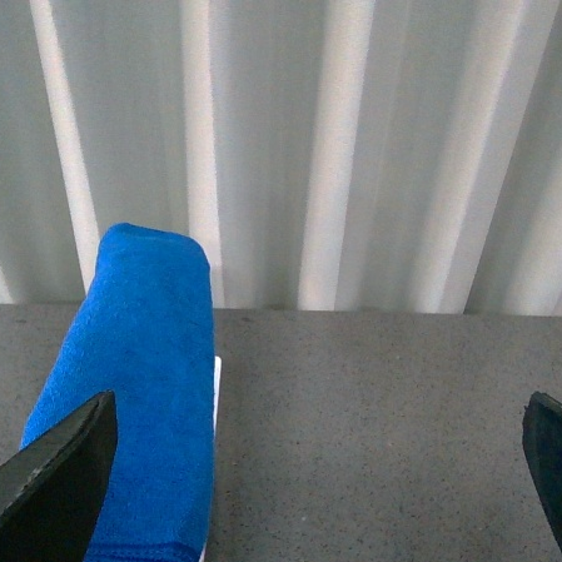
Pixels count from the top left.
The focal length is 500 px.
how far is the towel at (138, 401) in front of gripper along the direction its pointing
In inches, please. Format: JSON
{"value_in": 6.2}
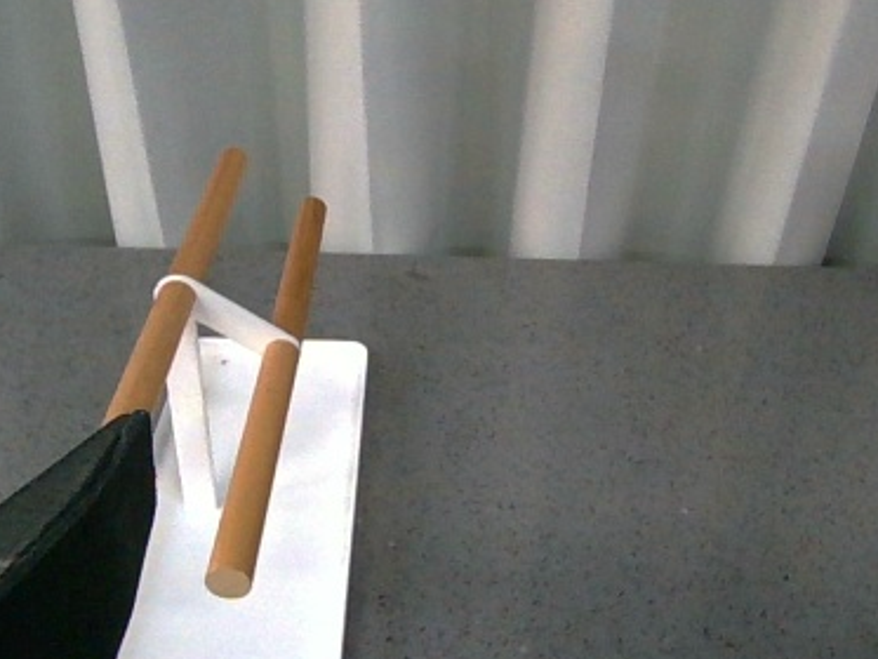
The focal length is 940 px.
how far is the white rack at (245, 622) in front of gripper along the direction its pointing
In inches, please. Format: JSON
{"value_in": 7.8}
